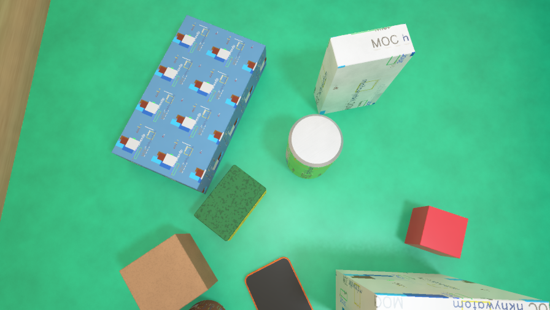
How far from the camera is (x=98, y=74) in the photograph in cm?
58.2

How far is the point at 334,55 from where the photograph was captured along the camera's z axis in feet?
1.336

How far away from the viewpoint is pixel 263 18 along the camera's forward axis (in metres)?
0.609

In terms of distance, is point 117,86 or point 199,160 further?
point 117,86

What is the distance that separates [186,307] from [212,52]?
0.390 metres

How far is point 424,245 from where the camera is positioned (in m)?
0.466

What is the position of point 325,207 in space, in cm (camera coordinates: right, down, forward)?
(8.0, 8.4, 53.4)

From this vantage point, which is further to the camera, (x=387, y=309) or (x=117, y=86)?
(x=117, y=86)

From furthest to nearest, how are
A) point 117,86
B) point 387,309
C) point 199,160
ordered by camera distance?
1. point 117,86
2. point 199,160
3. point 387,309

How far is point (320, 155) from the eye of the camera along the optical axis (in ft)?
1.442

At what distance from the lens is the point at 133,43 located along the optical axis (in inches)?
23.45

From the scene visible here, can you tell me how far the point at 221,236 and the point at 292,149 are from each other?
0.166 metres

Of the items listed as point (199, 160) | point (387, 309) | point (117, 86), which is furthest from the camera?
point (117, 86)

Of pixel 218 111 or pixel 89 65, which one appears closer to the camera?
pixel 218 111

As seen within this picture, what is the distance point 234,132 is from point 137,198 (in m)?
0.189

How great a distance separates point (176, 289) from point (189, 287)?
1.7cm

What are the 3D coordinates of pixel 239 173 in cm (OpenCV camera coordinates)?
(-5.3, 2.8, 50.6)

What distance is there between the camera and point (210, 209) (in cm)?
49.4

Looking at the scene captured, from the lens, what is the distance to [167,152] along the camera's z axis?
0.488 meters

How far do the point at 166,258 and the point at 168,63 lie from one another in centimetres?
29.0

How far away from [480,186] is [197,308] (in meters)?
0.472

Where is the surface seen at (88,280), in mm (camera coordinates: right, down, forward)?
(-284, 190, 507)

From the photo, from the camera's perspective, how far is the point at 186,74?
516mm
